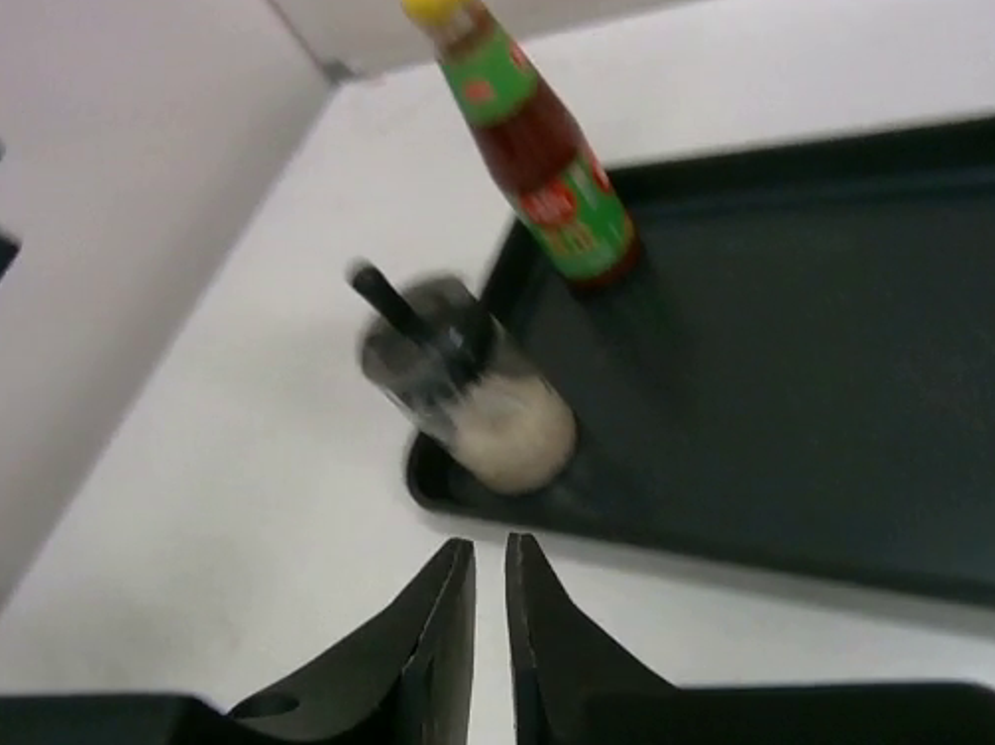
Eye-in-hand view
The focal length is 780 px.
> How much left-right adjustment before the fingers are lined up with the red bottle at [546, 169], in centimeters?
right: 2.2
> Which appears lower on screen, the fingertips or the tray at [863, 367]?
the fingertips
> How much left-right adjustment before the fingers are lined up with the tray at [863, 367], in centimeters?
right: 16.5
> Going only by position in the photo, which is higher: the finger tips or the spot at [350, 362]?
the spot at [350, 362]
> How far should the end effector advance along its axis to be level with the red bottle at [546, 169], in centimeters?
28.3
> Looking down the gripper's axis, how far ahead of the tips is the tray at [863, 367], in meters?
0.177
